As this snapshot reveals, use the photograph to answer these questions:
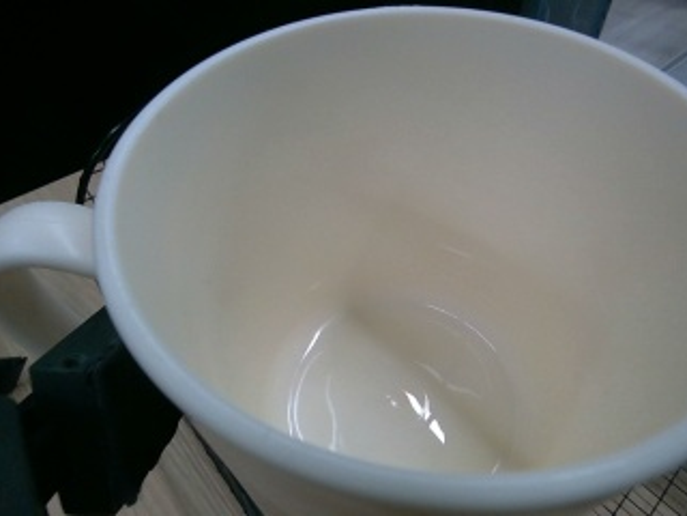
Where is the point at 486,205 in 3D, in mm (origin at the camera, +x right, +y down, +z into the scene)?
(44, -16, 143)

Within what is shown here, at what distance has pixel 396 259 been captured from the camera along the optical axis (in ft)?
0.545

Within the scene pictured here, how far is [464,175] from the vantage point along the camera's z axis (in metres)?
0.140

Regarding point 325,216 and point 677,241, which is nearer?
point 677,241

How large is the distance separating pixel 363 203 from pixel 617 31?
2.590 metres

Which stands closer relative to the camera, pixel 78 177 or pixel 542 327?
pixel 542 327

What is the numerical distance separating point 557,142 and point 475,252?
0.052 m

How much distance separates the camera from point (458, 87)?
0.388 feet

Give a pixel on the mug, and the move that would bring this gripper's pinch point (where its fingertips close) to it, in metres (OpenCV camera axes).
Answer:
(428, 267), offset (0.016, -0.005, 0.053)

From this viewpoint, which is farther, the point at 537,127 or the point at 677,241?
the point at 537,127

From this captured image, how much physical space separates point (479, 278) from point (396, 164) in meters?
0.050

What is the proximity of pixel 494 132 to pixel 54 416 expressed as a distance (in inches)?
4.48

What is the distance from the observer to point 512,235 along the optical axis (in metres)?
0.141

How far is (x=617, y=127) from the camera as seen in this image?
0.309 ft

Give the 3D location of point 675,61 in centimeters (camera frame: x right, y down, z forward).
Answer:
(141.7, -84.0, 191.1)

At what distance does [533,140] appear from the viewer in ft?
0.382

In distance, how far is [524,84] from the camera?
0.108m

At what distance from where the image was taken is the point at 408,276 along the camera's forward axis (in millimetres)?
168
